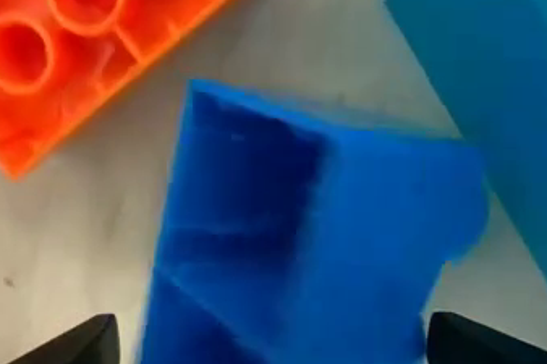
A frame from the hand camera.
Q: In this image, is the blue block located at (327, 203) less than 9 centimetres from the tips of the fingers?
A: Yes
